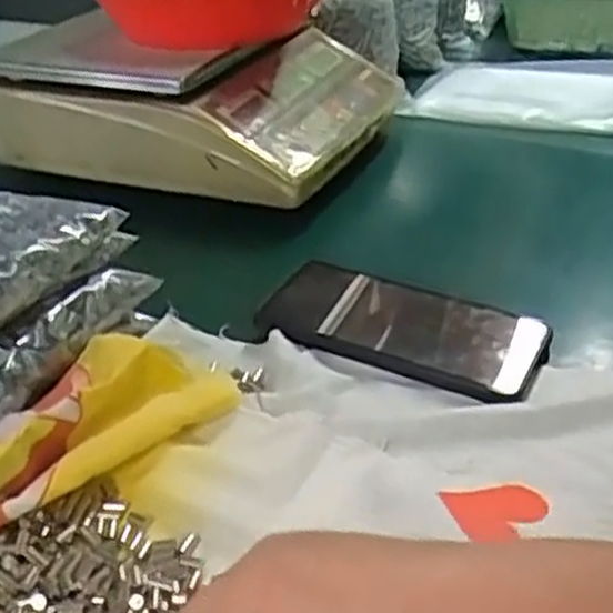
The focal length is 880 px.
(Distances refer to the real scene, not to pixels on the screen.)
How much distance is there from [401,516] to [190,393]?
0.414ft

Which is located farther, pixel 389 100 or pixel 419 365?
pixel 389 100

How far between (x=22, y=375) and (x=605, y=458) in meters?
0.289

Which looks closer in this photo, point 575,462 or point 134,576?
point 134,576

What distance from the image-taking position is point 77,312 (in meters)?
0.472

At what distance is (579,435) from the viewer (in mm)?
449

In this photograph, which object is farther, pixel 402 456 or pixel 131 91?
pixel 131 91

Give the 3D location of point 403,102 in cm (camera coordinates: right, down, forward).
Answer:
(9.5, -20.1, 87.0)

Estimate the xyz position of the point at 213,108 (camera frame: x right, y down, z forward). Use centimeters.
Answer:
(-7.0, -14.9, 65.6)

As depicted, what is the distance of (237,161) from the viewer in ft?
2.141

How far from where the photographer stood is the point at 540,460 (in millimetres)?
432

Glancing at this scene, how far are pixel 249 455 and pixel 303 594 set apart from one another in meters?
0.185

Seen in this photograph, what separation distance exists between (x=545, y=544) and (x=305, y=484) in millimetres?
165

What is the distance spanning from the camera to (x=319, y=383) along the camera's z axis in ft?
1.597

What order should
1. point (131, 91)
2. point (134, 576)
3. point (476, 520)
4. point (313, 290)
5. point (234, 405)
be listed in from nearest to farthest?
point (134, 576), point (476, 520), point (234, 405), point (313, 290), point (131, 91)

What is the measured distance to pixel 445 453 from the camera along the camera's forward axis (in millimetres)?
439

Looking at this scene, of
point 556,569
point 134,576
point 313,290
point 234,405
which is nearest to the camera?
point 556,569

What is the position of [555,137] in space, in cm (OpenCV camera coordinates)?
(23.1, -15.7, 83.0)

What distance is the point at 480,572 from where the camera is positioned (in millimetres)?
259

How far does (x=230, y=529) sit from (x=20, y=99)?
458 millimetres

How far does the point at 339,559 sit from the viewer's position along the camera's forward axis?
263 mm

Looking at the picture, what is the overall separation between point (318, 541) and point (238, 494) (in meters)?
0.145

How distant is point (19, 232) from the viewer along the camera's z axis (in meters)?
0.455
